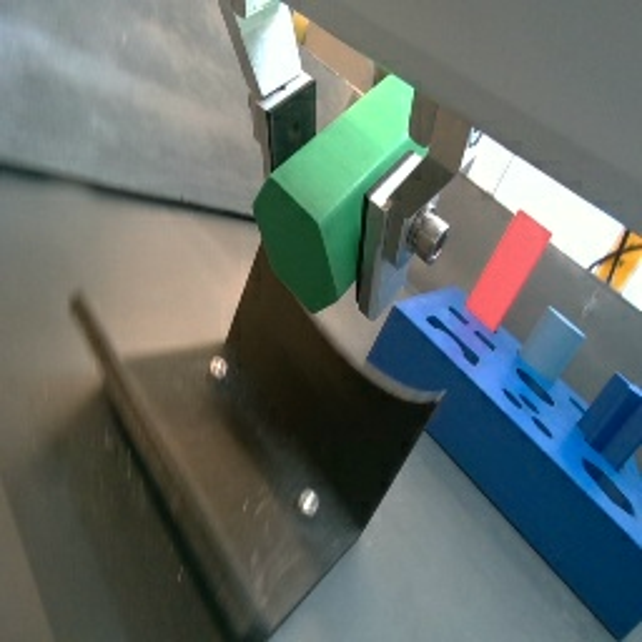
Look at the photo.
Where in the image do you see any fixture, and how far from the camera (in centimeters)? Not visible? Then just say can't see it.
(x=289, y=477), 19.7 cm
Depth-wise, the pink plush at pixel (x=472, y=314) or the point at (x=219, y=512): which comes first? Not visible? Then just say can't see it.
can't see it
